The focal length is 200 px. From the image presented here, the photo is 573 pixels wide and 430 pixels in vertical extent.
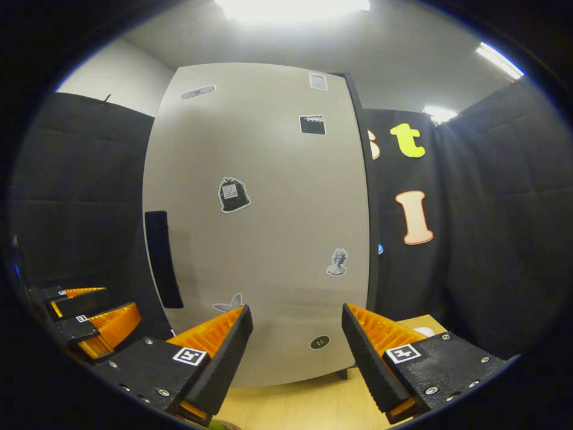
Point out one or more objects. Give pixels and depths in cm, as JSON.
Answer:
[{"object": "pale grey cabinet door", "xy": [264, 240], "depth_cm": 24.5}, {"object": "trash-bag sticker", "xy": [234, 195], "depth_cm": 23.3}]

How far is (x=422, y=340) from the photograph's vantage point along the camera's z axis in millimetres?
59

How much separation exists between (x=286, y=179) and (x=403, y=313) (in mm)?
926

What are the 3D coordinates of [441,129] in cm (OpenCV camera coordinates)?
(93.9, -61.1, 77.8)

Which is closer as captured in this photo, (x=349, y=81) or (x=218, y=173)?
(x=218, y=173)

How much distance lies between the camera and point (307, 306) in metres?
0.262

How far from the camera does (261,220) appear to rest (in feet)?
0.800

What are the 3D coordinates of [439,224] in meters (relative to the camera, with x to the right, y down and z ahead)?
(0.754, 0.048, 0.733)

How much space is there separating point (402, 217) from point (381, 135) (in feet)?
1.784

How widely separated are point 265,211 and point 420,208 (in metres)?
0.863

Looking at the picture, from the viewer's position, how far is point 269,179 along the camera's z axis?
0.248 meters

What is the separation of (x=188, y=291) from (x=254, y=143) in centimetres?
23.7

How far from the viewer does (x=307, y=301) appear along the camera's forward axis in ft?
0.863

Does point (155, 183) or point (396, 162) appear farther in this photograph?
point (396, 162)

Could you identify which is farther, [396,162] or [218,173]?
[396,162]

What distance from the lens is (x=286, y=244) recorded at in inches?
10.01

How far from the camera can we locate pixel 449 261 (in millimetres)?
673

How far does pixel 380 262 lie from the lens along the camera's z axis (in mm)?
767
